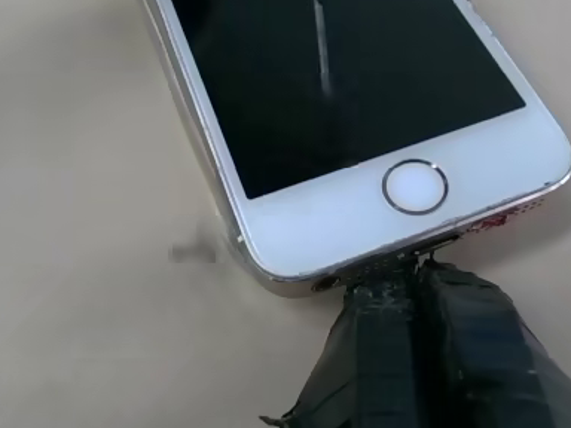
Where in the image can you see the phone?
(330, 48)

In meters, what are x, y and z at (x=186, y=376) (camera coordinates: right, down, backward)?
(-0.016, 0.026, -0.095)

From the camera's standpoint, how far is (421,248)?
0.094m

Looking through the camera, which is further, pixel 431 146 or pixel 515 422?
pixel 431 146

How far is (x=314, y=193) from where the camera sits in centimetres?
9.5

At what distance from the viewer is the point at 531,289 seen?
9.6cm

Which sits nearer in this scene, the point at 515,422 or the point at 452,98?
the point at 515,422

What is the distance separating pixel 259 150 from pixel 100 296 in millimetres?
36

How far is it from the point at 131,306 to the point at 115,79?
4.7cm

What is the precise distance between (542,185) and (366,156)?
30 millimetres

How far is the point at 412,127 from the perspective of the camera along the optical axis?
0.330 ft

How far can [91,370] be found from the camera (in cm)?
9.7

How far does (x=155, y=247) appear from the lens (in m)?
0.105

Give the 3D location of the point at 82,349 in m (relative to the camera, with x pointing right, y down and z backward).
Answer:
(-0.033, 0.022, -0.098)

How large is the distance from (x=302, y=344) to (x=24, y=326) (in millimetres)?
46

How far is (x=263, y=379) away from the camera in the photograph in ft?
0.307

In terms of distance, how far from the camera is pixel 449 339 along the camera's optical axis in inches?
2.61
